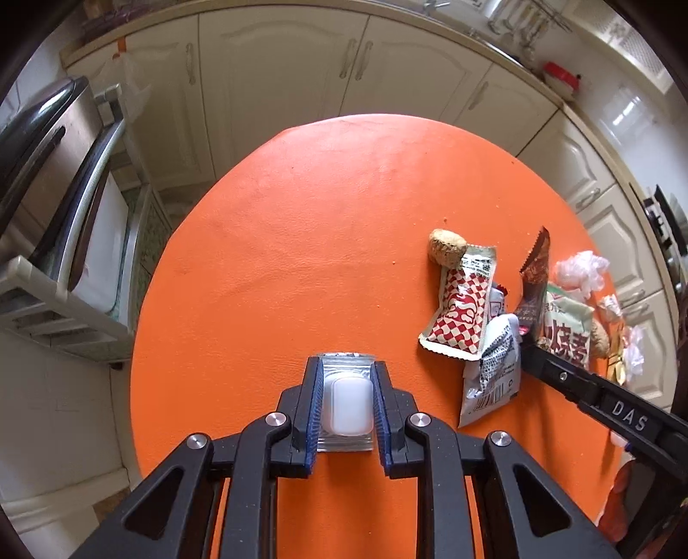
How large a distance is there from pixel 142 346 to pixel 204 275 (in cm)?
6.3

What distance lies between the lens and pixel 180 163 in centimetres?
87.6

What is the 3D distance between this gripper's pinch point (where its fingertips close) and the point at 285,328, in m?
0.048

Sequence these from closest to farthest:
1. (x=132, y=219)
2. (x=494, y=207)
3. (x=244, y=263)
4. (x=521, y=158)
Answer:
(x=244, y=263) → (x=494, y=207) → (x=132, y=219) → (x=521, y=158)

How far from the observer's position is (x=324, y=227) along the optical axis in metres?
0.190

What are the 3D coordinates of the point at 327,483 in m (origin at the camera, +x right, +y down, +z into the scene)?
(-0.010, 0.106, 0.130)

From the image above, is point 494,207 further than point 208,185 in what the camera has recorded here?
No

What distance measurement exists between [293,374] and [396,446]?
0.089 meters

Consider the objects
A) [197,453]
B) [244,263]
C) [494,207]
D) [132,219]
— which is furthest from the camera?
[132,219]

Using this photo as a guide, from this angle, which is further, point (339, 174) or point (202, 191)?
point (202, 191)

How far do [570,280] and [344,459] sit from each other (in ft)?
0.956

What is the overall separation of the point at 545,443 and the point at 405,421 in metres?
0.210

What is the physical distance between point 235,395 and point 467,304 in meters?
0.154

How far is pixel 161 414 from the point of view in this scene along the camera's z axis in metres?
0.123

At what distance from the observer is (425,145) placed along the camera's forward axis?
0.258m

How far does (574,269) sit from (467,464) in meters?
0.292

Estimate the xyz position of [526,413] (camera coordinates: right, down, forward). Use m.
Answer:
(0.157, 0.099, 0.180)

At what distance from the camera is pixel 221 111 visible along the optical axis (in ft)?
2.346

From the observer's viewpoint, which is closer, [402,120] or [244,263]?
[244,263]

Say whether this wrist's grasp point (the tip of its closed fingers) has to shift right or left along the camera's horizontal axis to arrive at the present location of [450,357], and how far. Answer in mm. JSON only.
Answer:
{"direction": "right", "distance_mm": 74}

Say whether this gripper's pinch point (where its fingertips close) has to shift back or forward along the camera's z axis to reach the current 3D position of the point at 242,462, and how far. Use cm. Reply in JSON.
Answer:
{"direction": "back", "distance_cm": 7.1}

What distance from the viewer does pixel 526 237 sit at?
24.9 centimetres

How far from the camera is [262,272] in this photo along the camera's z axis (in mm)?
168

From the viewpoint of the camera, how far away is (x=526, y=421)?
0.177 metres

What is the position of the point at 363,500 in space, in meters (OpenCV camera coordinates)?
(0.012, 0.121, 0.130)

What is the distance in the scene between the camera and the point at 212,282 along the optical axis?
0.159m

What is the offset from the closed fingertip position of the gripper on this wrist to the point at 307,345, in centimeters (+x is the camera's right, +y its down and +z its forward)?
(-2.2, -0.7, 2.8)
